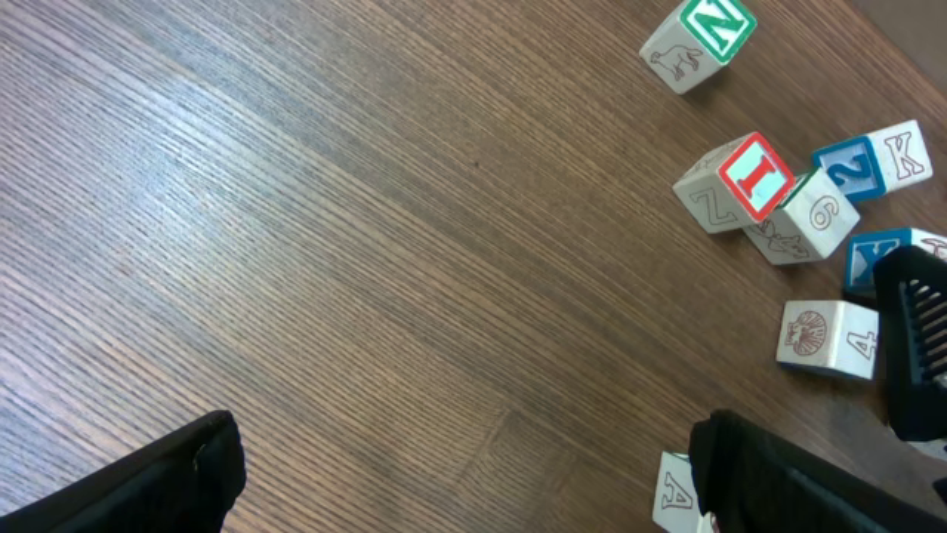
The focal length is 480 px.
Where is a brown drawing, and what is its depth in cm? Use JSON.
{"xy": [807, 330], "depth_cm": 21.8}
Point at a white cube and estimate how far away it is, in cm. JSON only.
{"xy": [796, 237], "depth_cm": 21.0}
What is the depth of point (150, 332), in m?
0.174
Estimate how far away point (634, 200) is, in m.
0.222
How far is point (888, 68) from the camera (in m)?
0.263
